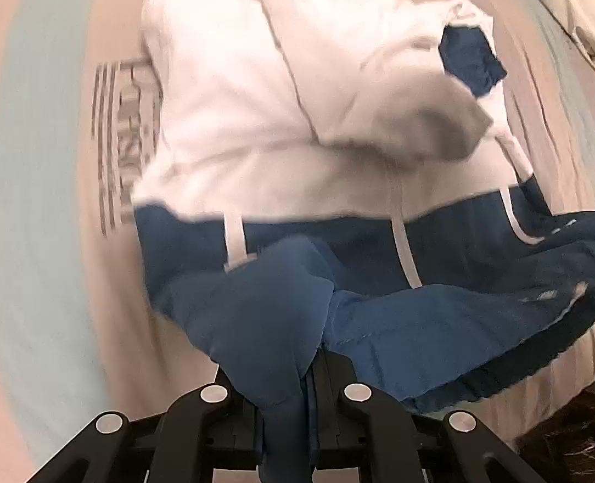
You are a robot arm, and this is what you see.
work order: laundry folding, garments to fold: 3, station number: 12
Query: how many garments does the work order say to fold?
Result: the work order says to fold 3 garments.
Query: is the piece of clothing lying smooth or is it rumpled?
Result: it's rumpled, with parts of it bunched up and folded over.
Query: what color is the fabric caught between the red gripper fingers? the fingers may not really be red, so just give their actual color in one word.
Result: black
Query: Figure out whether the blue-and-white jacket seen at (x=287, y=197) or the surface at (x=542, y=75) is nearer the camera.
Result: the blue-and-white jacket seen at (x=287, y=197)
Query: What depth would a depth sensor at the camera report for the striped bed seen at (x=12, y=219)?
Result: around 268 millimetres
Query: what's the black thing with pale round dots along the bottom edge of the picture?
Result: it's the gripper.
